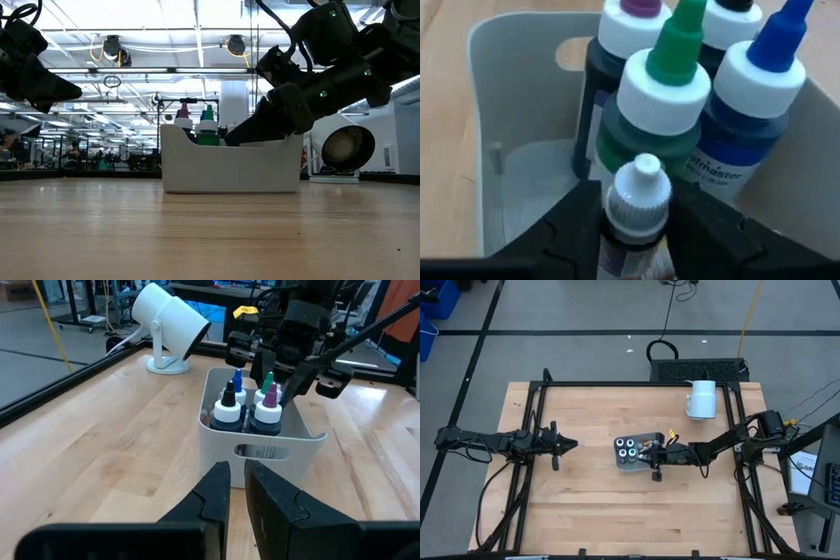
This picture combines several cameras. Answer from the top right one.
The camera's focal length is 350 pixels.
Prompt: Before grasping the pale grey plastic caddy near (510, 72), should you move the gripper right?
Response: Nope

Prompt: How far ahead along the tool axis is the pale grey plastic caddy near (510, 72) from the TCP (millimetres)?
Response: Around 68 mm

